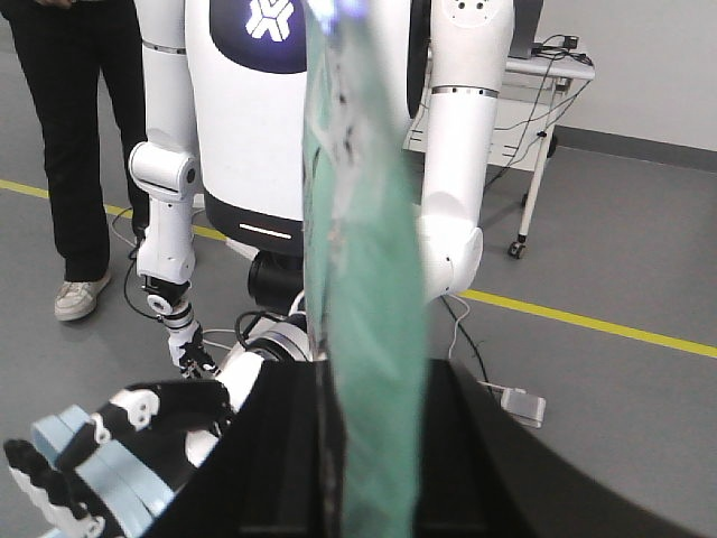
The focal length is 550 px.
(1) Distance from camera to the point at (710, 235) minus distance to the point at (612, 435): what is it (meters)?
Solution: approximately 1.06 metres
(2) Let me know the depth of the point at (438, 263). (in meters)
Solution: approximately 0.64 metres
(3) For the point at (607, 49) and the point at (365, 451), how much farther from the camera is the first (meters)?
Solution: approximately 3.02 metres
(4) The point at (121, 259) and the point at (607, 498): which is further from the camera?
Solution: the point at (121, 259)
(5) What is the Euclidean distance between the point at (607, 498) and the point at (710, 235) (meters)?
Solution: approximately 3.03 metres
